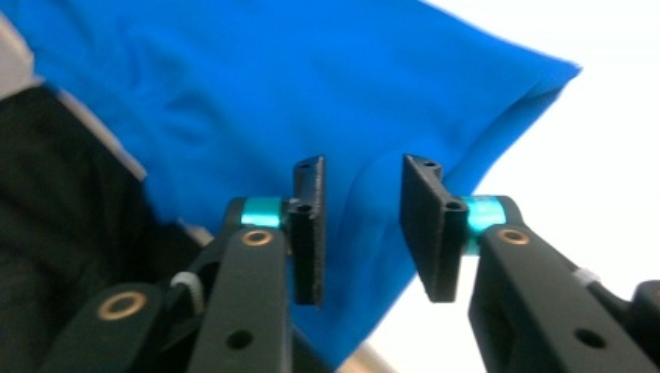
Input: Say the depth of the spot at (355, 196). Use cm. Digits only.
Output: 16.4
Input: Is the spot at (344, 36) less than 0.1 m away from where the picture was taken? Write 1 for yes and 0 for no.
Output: 0
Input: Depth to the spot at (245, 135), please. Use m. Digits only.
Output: 0.172
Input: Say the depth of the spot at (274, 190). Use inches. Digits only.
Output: 6.5
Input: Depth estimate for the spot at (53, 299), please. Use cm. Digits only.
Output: 24.1
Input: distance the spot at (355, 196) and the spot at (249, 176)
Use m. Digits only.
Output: 0.053
